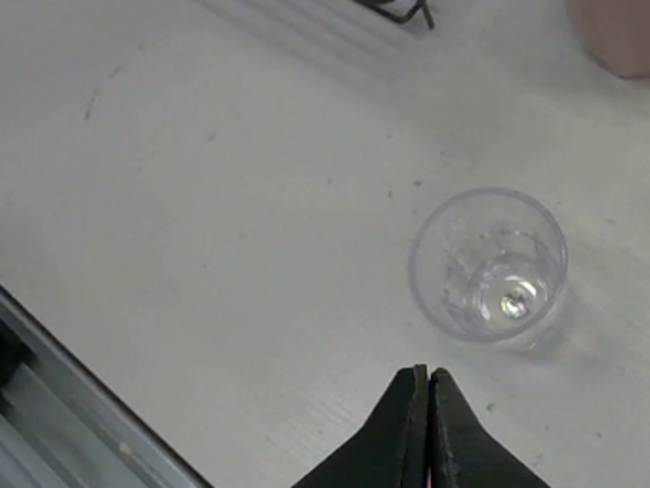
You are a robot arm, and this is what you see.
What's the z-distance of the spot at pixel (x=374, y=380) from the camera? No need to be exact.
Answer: It's roughly 0.36 m from the lens.
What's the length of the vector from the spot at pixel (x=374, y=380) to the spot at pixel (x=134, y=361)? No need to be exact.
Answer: ~0.14 m
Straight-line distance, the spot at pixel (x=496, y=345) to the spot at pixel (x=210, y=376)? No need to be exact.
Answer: It's about 0.15 m.
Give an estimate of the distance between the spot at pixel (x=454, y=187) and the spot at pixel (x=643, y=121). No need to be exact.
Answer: Somewhere around 0.10 m.
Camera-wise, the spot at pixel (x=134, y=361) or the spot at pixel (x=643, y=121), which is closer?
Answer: The spot at pixel (x=643, y=121) is nearer the lens.
